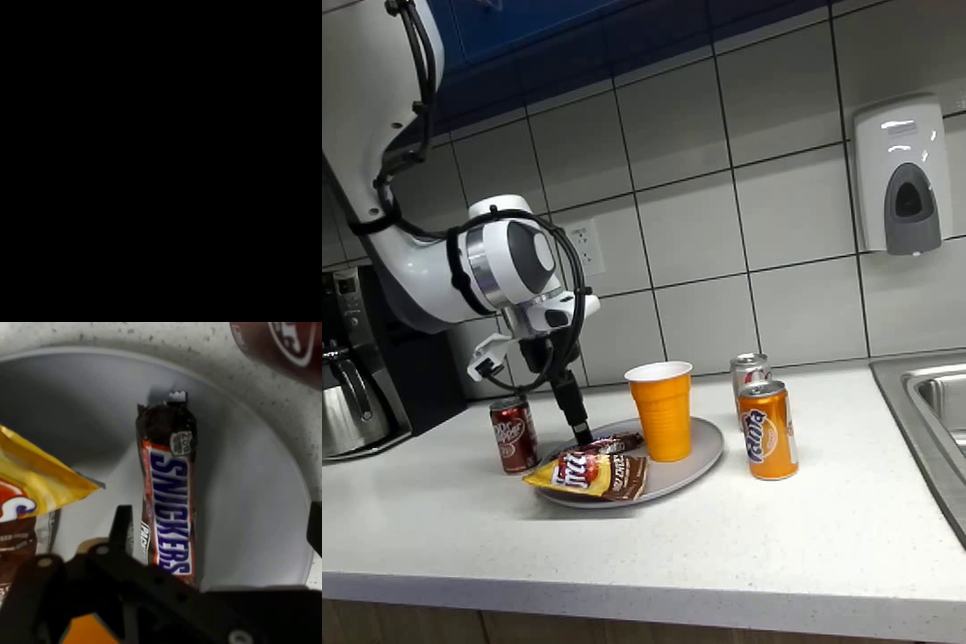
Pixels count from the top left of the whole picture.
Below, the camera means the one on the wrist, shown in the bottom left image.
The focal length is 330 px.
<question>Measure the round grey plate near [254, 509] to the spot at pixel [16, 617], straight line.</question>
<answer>15.1 cm</answer>
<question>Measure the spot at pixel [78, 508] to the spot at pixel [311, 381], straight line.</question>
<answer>14.2 cm</answer>
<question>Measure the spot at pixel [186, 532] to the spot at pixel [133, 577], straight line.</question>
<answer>8.1 cm</answer>
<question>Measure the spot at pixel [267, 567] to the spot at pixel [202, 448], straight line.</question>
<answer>9.8 cm</answer>
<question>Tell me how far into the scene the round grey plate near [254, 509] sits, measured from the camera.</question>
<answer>20.0 cm</answer>
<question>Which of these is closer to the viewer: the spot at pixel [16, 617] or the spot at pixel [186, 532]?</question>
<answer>the spot at pixel [16, 617]</answer>
